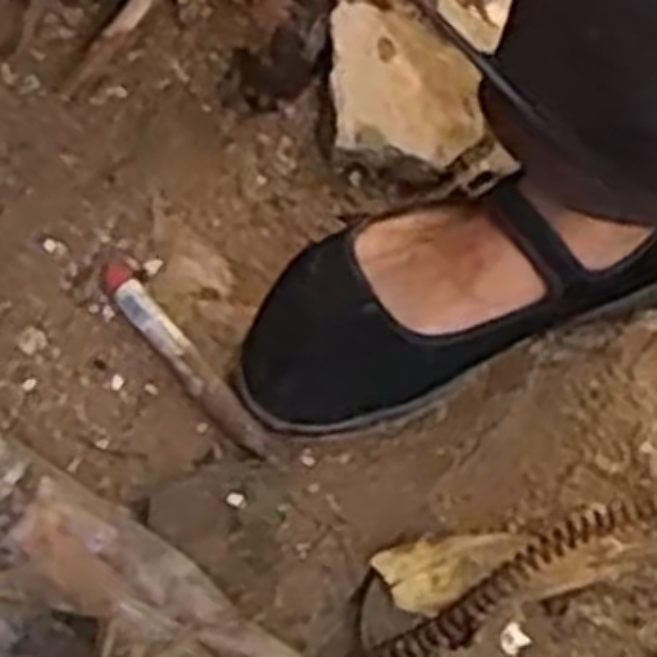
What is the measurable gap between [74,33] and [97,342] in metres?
0.196

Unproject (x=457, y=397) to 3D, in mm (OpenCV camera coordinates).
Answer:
(61, 33, 638)

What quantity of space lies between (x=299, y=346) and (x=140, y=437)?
0.083 metres

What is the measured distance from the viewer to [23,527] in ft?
1.812

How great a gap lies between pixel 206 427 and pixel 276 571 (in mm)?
79

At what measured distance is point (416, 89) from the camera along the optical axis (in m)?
0.720

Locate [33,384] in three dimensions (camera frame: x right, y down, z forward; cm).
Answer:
(-13.5, 2.6, 61.2)

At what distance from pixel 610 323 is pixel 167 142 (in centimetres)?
24.4

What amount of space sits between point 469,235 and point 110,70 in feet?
0.737

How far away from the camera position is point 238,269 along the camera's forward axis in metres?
0.664

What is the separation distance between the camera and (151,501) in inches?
22.89

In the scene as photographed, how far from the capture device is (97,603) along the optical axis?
0.527 meters

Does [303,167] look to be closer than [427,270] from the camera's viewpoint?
No

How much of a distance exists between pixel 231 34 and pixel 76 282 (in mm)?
184

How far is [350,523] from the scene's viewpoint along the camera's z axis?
59.4cm

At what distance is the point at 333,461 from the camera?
2.005ft

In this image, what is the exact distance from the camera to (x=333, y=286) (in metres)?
0.626

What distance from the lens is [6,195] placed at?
669 mm

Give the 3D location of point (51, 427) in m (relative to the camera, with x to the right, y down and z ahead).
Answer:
(-0.125, 0.045, 0.603)
